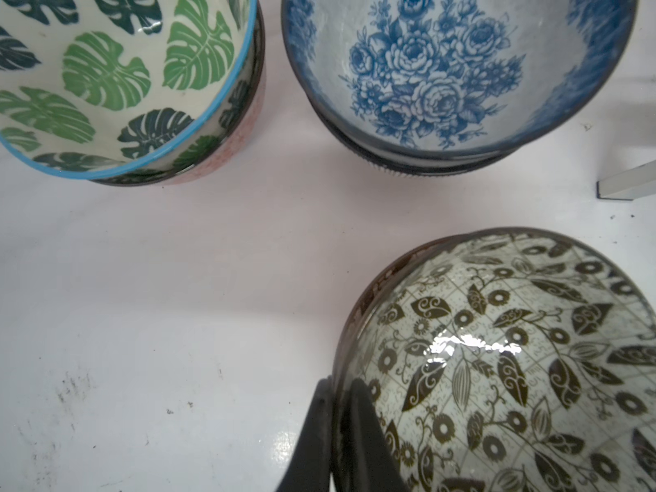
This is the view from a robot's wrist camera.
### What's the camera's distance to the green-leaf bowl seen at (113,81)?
Estimated at 0.152 m.

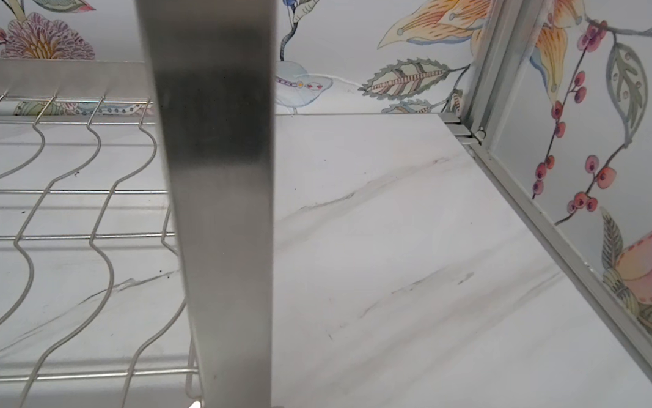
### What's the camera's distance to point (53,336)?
Estimated at 0.197 m.

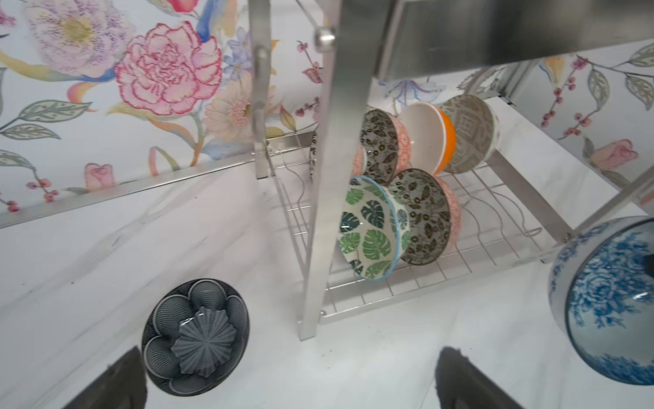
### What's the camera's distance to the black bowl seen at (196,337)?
Estimated at 0.342 m.

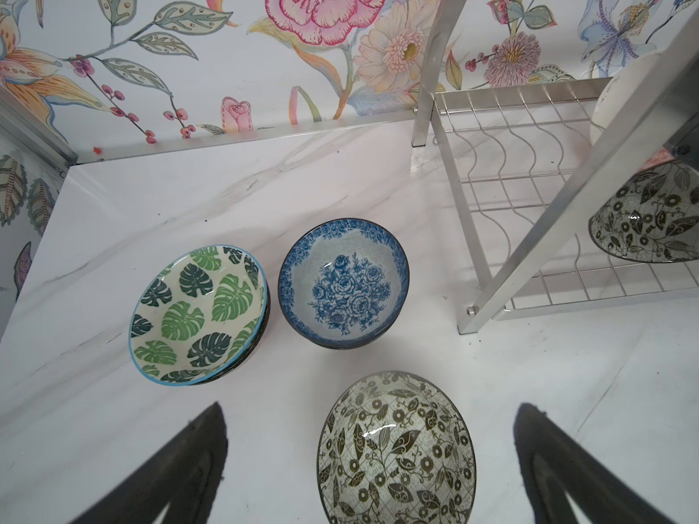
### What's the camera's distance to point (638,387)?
Estimated at 0.268 m.

